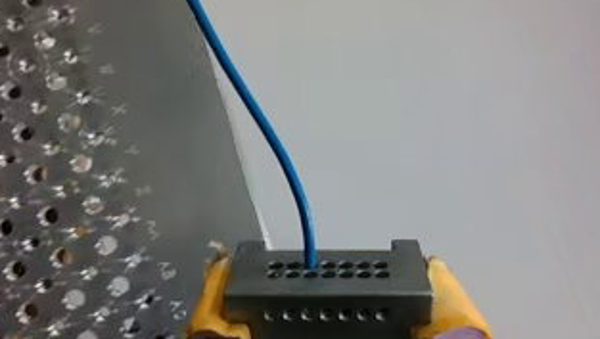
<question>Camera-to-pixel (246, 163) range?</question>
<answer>30.7 cm</answer>
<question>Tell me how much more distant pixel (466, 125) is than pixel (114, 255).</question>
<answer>7.2 cm</answer>
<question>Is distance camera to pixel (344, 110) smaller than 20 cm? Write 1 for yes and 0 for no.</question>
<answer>0</answer>
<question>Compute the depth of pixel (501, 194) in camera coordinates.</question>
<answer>34.4 cm</answer>
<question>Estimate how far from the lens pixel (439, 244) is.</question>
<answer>33.2 cm</answer>
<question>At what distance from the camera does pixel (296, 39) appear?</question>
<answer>32.5 cm</answer>
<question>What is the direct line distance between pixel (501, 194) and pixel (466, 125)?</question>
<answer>4.7 cm</answer>
